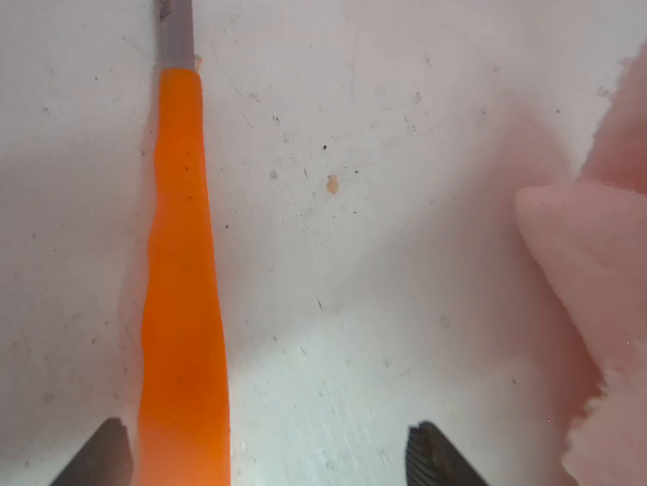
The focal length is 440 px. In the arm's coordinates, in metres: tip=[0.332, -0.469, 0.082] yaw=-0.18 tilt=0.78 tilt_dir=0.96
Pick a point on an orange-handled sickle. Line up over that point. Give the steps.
Orange-handled sickle: at (181, 288)
Spot straight below the gripper: (204, 401)
Gap right in the image: about -0.008 m
Gap up in the image: about 0.033 m
Image right, in the arm's axes = (cos(yaw), sin(yaw)) = (cos(-0.18), sin(-0.18)) = (0.984, -0.179)
Image up, in the arm's axes = (-sin(yaw), cos(yaw)) = (0.179, 0.984)
Move = gap right * image right + gap up * image up = -0.008 * (0.984, -0.179) + 0.033 * (0.179, 0.984) = (-0.002, 0.034) m
New position = tip + move = (0.332, -0.469) + (-0.002, 0.034) = (0.330, -0.435) m
Length of the move = sqrt((-0.002)^2 + 0.034^2) = 0.034 m
Lined up already (within 0.02 m)? 0.034 >= 0.02, so no
